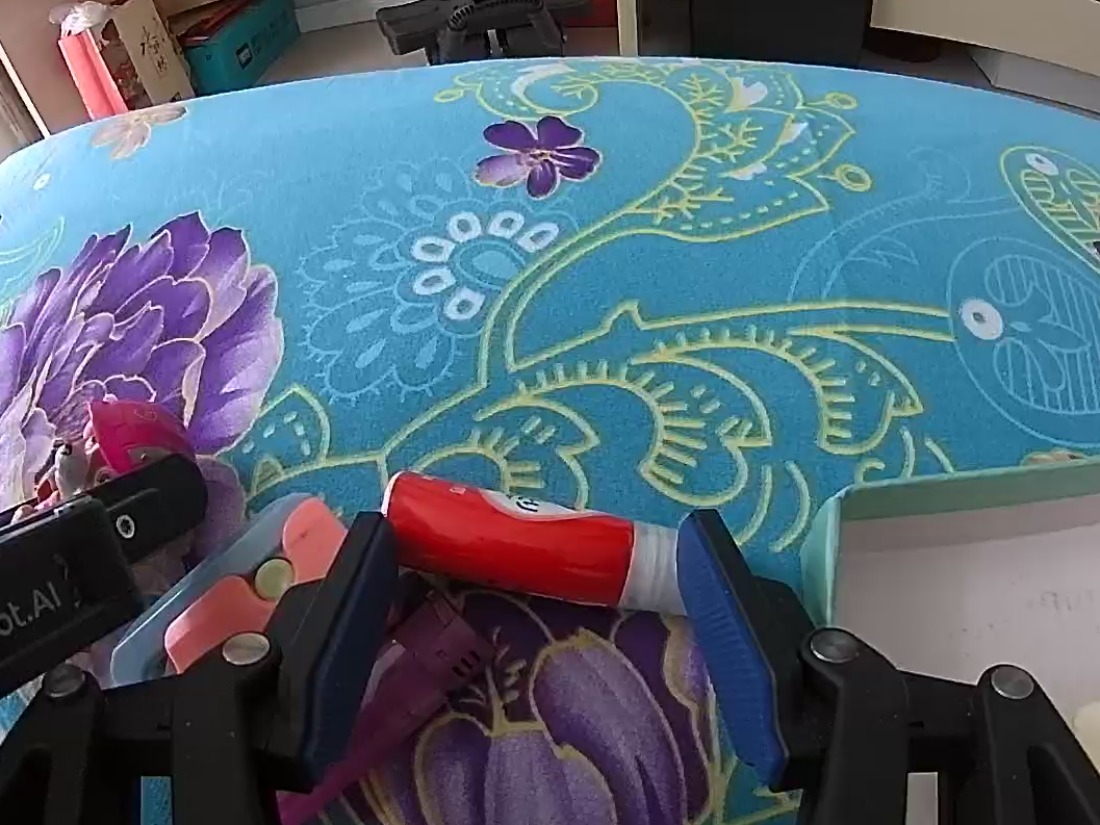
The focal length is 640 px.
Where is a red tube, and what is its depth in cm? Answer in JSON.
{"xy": [467, 532], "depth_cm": 12.6}
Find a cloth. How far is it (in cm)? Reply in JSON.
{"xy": [635, 288], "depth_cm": 17.8}
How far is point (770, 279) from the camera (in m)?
0.173
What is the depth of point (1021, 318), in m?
0.152
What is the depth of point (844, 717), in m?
0.062
